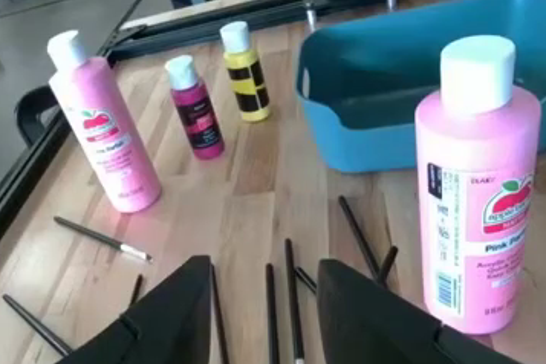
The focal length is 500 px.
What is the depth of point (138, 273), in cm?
39.5
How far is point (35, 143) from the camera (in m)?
0.60
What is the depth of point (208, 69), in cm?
66.4
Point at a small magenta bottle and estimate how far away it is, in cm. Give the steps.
Position in the image: (190, 94)
Edges: (177, 57), (211, 158)
Size in the image = sqrt((211 - 177)^2 + (158 - 57)^2) = 107 px
True size: about 10.2 cm
Depth = focal length * true size / size in the image = 500 * 10.2 / 107 = 47.7 cm
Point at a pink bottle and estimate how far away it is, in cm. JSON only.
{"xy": [479, 117], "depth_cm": 20.5}
